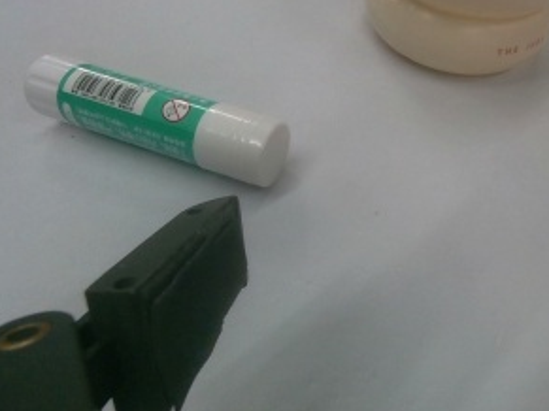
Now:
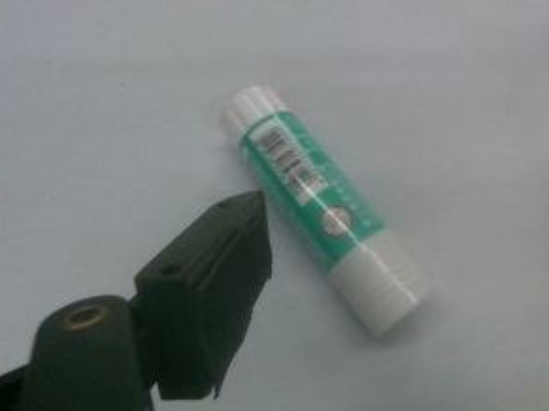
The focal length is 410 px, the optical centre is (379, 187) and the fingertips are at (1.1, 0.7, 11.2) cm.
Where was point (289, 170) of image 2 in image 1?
[115, 95]
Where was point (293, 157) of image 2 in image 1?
[113, 85]
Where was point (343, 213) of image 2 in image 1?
[179, 102]
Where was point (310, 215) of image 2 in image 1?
[151, 117]
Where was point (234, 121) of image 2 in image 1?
[42, 86]
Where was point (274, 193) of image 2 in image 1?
[111, 122]
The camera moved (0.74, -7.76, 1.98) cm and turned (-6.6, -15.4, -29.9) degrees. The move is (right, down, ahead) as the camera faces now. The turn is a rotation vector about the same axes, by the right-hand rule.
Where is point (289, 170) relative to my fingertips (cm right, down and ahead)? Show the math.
Same point in image 1: (115, 95)
Lens distortion: small
Without the rotation = (115, 95) rotated by (6.6, 15.4, 29.9) degrees = (322, -29)
Shift in y = -29 - 170 = -199 px
Pixels from centre = -29 - 187 = -216 px
Depth = (focal length × move down - pixels from centre × move ahead) / shift = (410 × (-7.76) - (-216) × 1.98) / (-199) = (-3181.6 - (-427.68)) / (-199) = -2753.92 / (-199) = 13.8 cm
Right of the camera = (x - centre x) × depth / focal length = (289 - 379) × 13.8 / 410 = -3.0 cm
Down from the camera = (y - centre y) × depth / focal length = (170 - 187) × 13.8 / 410 = -0.6 cm
Offset = (right, down, depth) - fingertips = (-3.0, -0.6, 13.8) - (1.1, 0.7, 11.2) = (-4.1, -1.3, 2.6) cm
Is that point where the fingertips would close? no
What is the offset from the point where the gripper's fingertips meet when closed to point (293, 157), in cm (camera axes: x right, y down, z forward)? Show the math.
Same point in image 1: (113, 85)
Lens distortion: small
Without the rotation = (113, 85) rotated by (6.6, 15.4, 29.9) degrees = (325, -39)
Shift in y = -39 - 157 = -196 px
Pixels from centre = -39 - 187 = -226 px
Depth = (focal length × move down - pixels from centre × move ahead) / shift = (410 × (-7.76) - (-226) × 1.98) / (-196) = (-3181.6 - (-447.48)) / (-196) = -2734.12 / (-196) = 13.9 cm
Right of the camera = (x - centre x) × depth / focal length = (293 - 379) × 13.9 / 410 = -2.9 cm
Down from the camera = (y - centre y) × depth / focal length = (157 - 187) × 13.9 / 410 = -1.0 cm
Offset = (right, down, depth) - fingertips = (-2.9, -1.0, 13.9) - (1.1, 0.7, 11.2) = (-4.0, -1.7, 2.7) cm
Is that point where the fingertips would close? no
